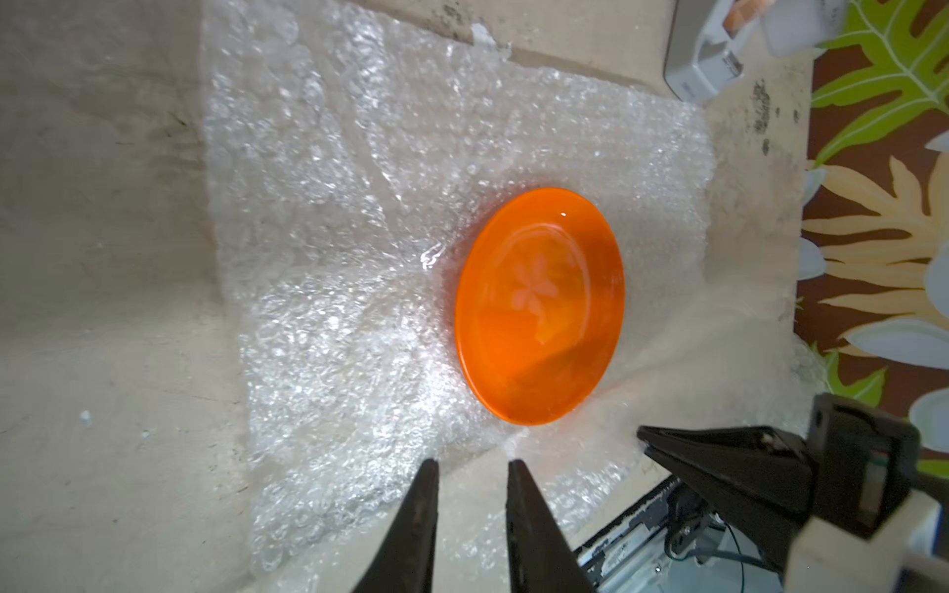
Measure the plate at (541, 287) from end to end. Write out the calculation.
Real size: about 15.1 cm
Edges: (516, 423), (563, 189)
Apparent size = sqrt((563 - 516)^2 + (423 - 189)^2) = 239 px
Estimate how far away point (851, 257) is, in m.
0.499
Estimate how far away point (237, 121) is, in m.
0.146
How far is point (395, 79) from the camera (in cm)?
17.7
